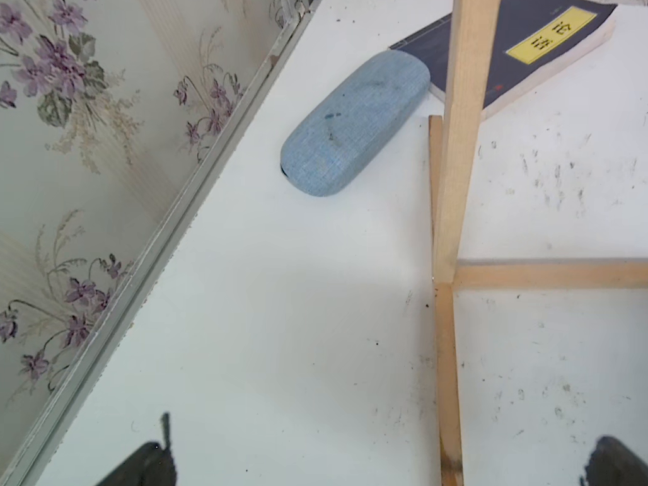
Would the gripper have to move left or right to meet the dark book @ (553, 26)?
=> Right.
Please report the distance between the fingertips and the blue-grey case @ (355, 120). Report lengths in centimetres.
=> Roughly 28.8 cm.
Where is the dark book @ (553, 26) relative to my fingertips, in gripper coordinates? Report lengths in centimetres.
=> Right by 17.1 cm; up by 6.0 cm; forward by 39.2 cm.
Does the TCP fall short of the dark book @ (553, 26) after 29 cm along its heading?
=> yep
